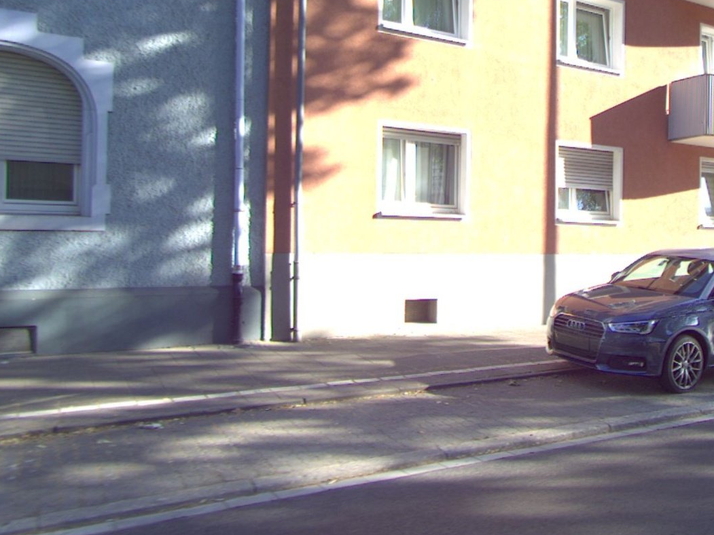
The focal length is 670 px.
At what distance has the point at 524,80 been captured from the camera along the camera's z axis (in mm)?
10835

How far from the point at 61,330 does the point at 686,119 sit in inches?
419

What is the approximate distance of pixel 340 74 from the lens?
9.49m

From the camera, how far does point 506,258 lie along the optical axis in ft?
35.6

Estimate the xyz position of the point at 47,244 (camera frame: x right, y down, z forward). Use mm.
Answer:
(-3555, -271, 8231)

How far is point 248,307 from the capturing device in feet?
30.1

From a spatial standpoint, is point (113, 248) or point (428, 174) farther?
point (428, 174)

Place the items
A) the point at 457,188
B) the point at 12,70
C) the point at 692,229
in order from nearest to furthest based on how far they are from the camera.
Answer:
the point at 12,70 → the point at 457,188 → the point at 692,229

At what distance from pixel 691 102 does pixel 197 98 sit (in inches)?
343

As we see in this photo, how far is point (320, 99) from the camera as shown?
9.40 meters

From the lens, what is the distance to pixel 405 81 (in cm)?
989

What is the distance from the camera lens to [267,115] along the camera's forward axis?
29.9 feet

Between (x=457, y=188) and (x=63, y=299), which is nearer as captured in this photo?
(x=63, y=299)

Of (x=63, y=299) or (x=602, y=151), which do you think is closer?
(x=63, y=299)

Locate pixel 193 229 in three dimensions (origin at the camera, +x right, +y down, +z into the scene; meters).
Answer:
(-2.07, -0.49, 8.89)

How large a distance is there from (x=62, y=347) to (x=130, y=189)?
195 cm

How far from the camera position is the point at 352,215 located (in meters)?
9.67

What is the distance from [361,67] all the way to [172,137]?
2825 millimetres

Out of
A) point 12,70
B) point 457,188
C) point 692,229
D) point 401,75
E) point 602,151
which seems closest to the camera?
point 12,70

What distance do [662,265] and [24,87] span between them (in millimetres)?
8222

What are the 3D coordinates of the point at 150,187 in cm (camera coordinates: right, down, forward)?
(-255, -97, 866)

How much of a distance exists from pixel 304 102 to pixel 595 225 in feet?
18.7

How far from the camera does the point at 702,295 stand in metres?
6.87
